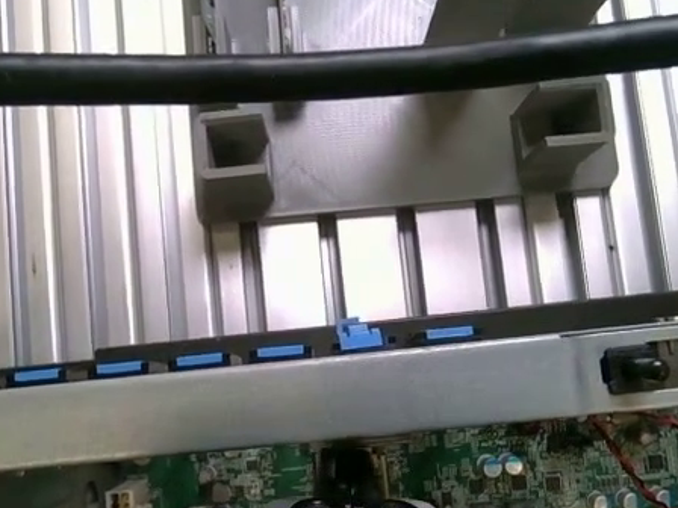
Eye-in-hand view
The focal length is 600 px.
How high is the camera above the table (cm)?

It's 29.5 cm up.

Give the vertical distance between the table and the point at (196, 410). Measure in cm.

It's 17.4 cm up.

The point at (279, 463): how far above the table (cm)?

It's 2.1 cm up.

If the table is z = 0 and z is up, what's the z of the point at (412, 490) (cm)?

It's 2.2 cm up.

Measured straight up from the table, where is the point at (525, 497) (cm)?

It's 2.2 cm up.

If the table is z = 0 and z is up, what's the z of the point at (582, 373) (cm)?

It's 17.3 cm up.

